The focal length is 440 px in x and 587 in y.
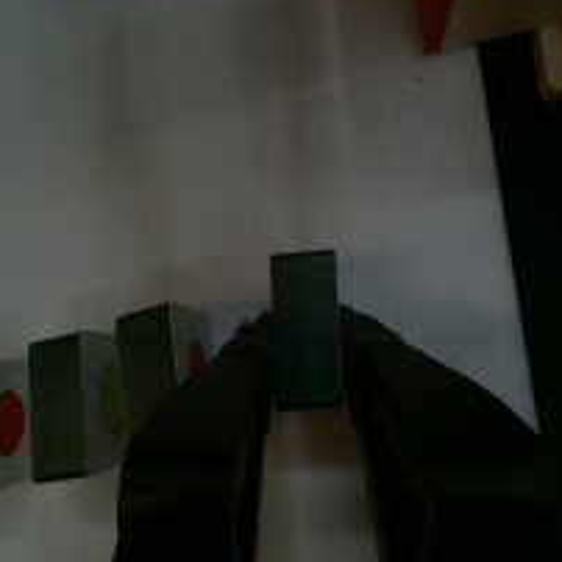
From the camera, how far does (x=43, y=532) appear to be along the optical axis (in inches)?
6.91

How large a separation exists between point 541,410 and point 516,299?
0.030 metres

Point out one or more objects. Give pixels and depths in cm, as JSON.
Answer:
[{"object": "white cutting board", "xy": [193, 148], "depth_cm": 18.3}]

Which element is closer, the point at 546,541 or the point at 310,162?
the point at 546,541

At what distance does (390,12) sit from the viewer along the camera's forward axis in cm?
17.6

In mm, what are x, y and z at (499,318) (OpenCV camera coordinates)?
(78, 10, 157)

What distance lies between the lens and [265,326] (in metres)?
0.129

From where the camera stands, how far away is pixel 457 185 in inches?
6.47

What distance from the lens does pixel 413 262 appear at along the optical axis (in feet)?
0.538

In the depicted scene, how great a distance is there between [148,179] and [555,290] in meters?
0.161

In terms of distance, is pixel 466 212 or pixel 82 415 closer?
pixel 82 415

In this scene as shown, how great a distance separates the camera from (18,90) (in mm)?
202

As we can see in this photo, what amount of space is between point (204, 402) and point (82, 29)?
0.562ft

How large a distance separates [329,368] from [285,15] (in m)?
0.118

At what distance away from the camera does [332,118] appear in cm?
17.5

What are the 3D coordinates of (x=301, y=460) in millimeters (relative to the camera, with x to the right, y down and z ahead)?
(8, 50, 162)

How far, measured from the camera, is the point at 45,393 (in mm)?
145
